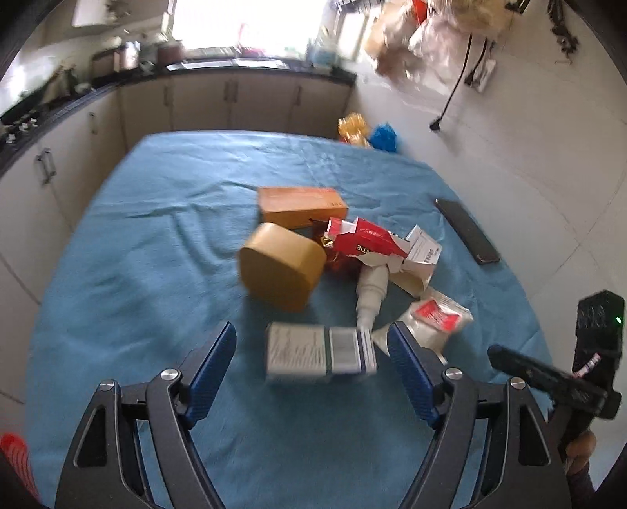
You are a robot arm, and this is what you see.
camera to the torn red carton seen at x=366, y=241 longer than camera to the red label seen at x=431, y=319?
Yes

Estimate the distance that separates the dark phone seen at x=466, y=231 and the tan rounded box seen at x=280, y=266. (in cm)
37.0

Compute the depth of the dark phone seen at x=466, y=231 in camera coordinates. (in cm)
37.2

Which is closest to the camera between the orange box seen at x=302, y=206 and the blue cloth seen at x=137, y=274?
blue cloth

The tan rounded box seen at x=280, y=266 further away than the cluttered counter seen at x=230, y=63?
No

Say how far the red label seen at x=431, y=319 is from the surface at x=192, y=291. (in cm)
21.5

Is the surface at x=235, y=197 at a shallower depth than the white bottle seen at x=370, y=296?
No

